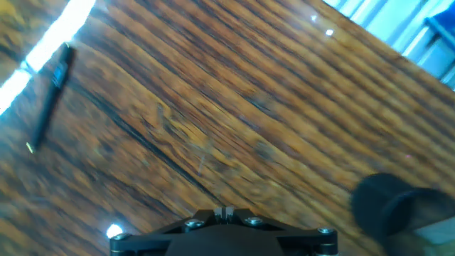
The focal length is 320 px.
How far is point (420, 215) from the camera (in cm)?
41.7
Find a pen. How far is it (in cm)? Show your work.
Pixel: (60, 73)
Endpoints: (31, 152), (70, 47)
Size in the image = √((70 - 31)² + (152 - 47)²) = 112 px
Real size ≈ 14.7 cm
Distance from the camera = focal length · real size / size in the image = 320 · 14.7 / 112 = 42.0 cm
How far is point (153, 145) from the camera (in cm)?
42.3
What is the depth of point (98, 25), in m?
0.417
